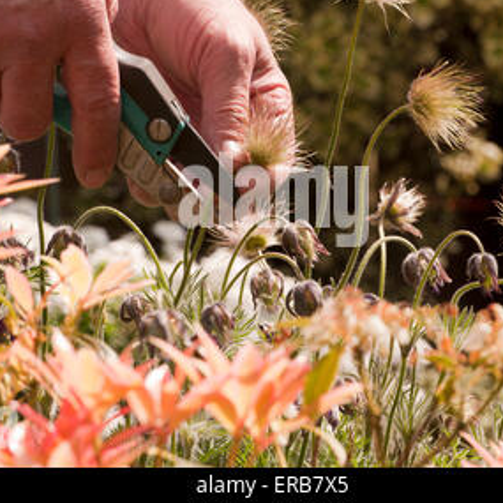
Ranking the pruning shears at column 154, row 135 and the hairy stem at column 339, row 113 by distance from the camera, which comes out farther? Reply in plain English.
Probably the pruning shears.
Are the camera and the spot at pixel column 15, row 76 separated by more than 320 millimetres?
Yes
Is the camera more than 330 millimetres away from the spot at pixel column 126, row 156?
Yes
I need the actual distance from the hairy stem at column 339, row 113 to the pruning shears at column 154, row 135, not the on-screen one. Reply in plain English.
That's roughly 137 millimetres.
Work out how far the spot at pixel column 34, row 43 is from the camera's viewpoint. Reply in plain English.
About 683 millimetres.
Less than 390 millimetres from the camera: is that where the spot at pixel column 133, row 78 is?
No
